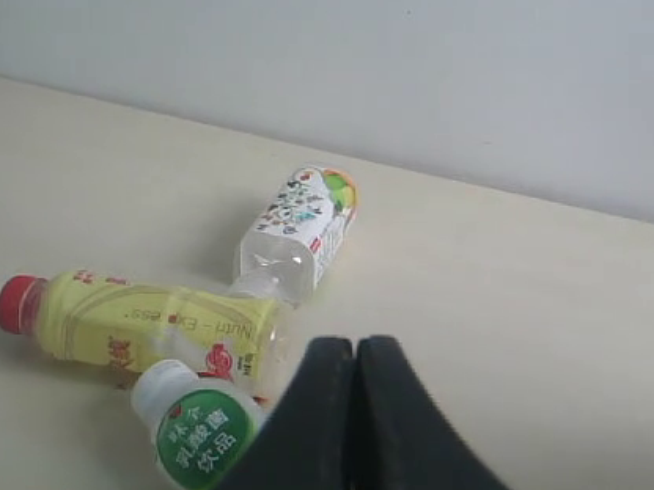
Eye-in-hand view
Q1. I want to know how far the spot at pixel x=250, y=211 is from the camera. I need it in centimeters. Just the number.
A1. 73.1

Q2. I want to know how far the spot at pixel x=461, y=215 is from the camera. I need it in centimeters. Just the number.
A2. 73.5

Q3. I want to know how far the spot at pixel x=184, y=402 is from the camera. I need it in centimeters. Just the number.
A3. 44.9

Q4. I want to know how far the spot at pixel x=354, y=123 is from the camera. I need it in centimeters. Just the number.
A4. 81.4

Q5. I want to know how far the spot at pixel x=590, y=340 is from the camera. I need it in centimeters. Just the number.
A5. 59.5

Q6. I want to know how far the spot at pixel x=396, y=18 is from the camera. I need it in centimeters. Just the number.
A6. 72.8

